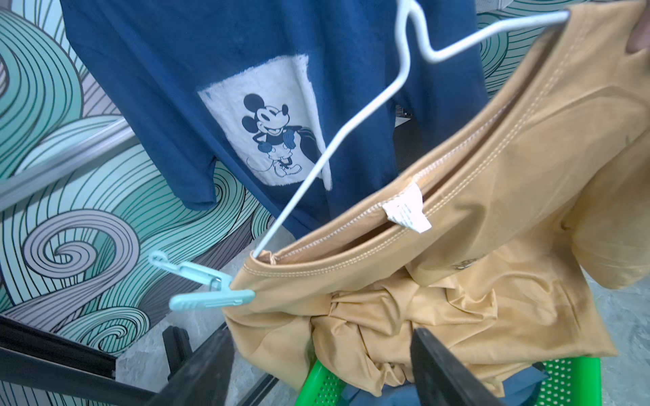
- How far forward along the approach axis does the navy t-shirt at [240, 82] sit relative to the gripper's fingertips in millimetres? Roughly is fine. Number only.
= 271
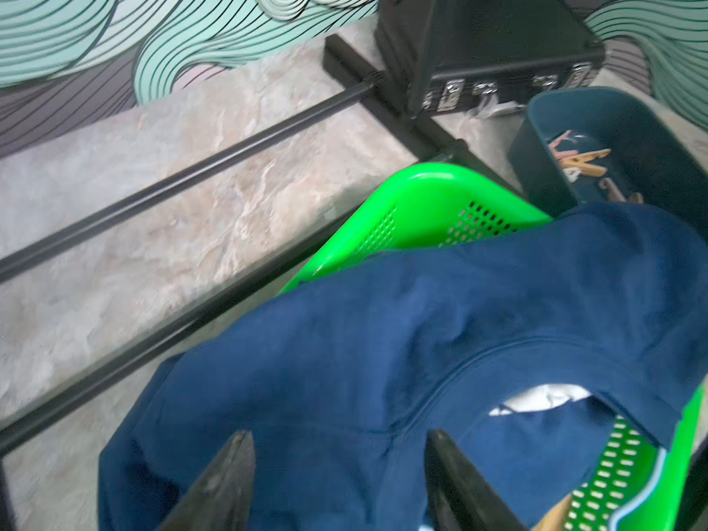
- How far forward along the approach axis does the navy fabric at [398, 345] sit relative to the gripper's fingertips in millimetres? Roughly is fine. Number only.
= 78
